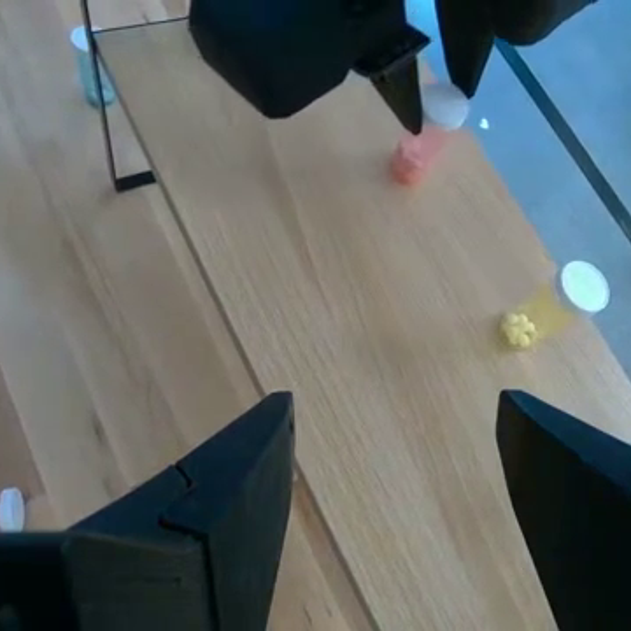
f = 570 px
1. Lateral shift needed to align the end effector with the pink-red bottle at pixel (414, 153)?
1.0 in right
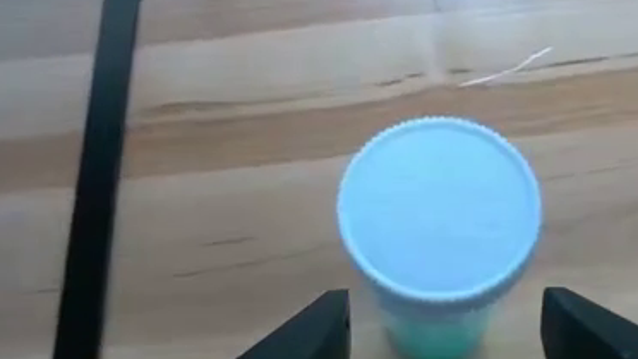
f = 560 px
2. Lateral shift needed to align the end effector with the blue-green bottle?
0.2 in left
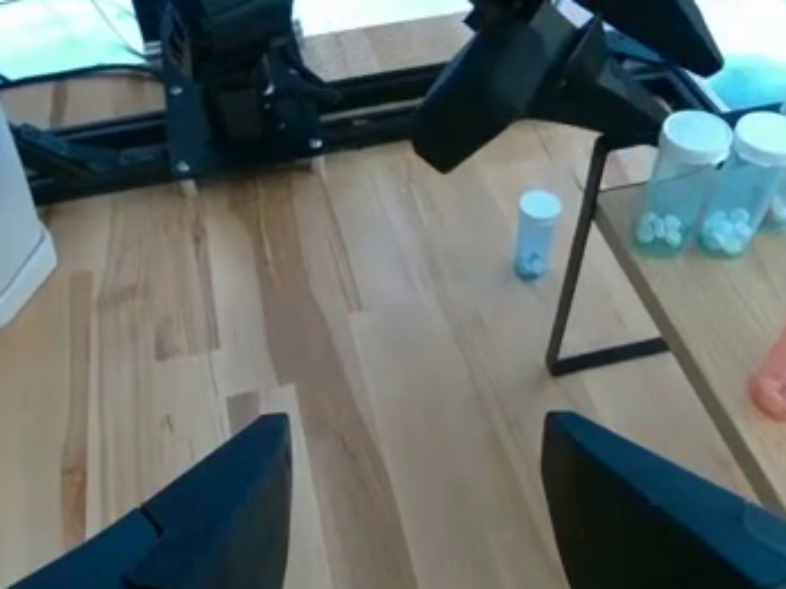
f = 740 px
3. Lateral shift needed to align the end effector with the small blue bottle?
4.2 in right
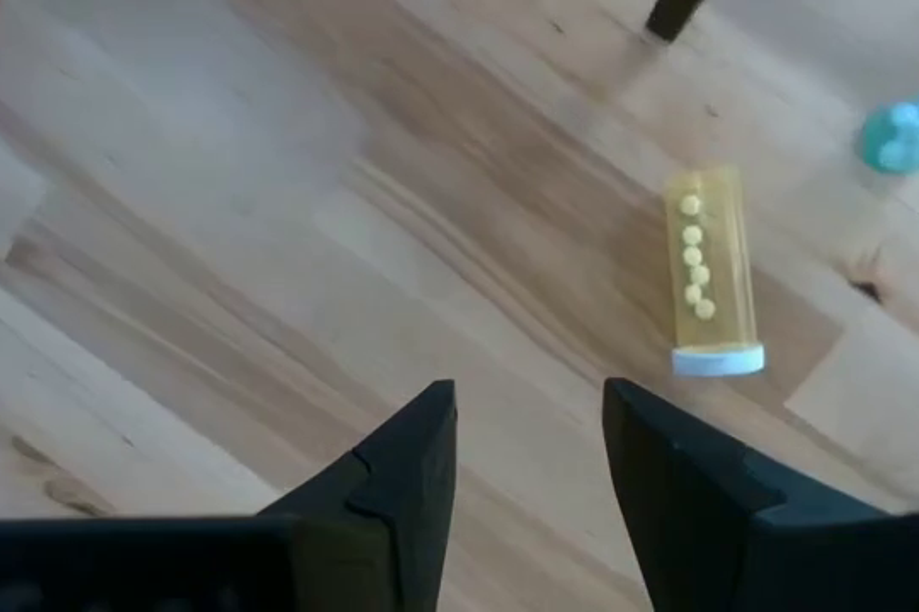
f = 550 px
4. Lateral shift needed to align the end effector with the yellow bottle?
2.6 in right
